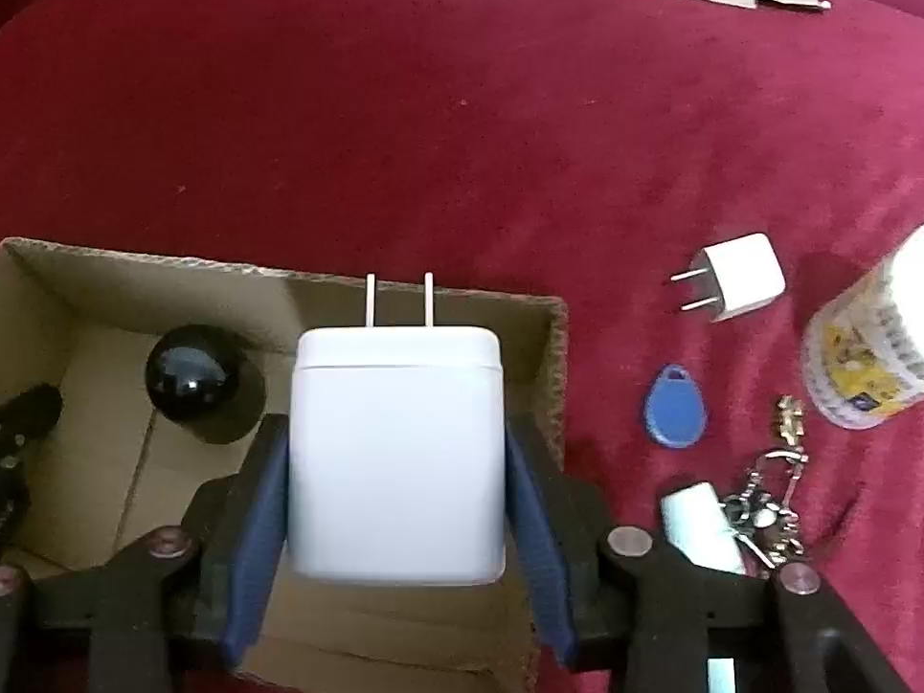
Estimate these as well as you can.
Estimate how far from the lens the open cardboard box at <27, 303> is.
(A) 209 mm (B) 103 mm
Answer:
(A)
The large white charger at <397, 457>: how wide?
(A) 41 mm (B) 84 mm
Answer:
(A)
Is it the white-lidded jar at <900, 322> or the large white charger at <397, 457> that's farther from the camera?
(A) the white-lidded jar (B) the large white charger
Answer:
(A)
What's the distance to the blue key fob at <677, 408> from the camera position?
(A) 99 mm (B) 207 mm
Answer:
(B)
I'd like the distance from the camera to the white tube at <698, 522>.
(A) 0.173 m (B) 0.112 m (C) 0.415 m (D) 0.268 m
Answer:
(A)
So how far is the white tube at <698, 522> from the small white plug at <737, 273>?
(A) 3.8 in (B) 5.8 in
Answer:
(A)
